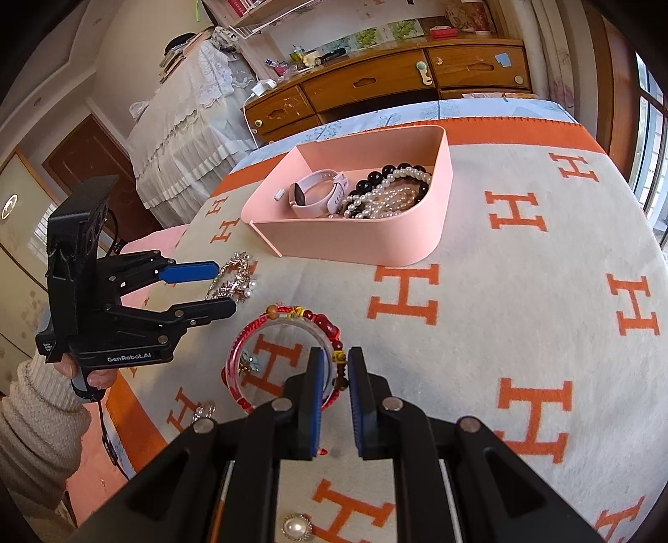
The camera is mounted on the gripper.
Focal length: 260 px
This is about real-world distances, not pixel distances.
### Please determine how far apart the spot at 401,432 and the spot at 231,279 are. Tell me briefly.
Somewhere around 239 mm.

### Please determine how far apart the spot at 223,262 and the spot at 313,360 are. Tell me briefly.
Somewhere around 227 mm.

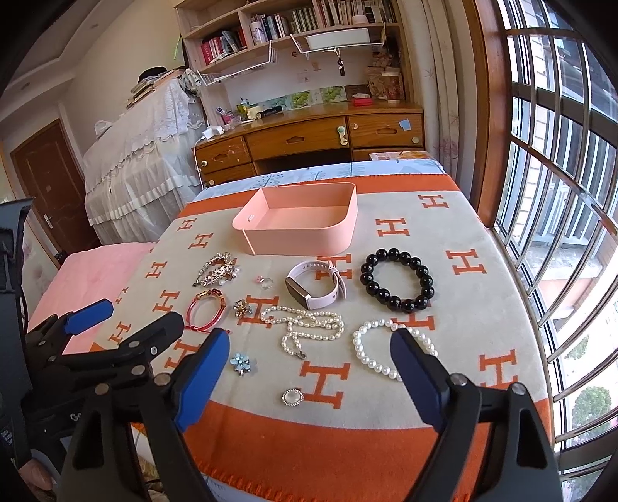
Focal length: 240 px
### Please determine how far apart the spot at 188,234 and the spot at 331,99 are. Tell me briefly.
Somewhere around 1304 mm.

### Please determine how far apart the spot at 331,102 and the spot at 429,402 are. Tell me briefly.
Somewhere around 1597 mm.

